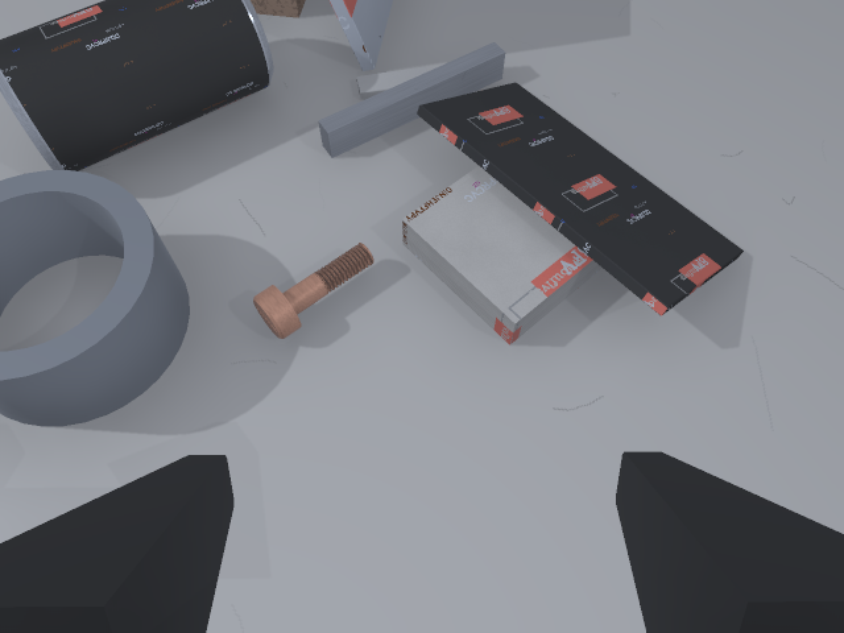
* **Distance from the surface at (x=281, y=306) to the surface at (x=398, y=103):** 13.6 cm
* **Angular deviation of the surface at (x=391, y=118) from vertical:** 0°
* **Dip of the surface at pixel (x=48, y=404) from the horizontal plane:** 90°
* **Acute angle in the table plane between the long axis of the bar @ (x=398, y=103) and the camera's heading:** 57°
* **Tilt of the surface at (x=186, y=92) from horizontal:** 87°
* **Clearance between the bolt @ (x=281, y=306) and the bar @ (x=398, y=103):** 6.7 cm
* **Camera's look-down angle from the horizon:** 61°
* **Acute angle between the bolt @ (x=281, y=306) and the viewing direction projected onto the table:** 50°
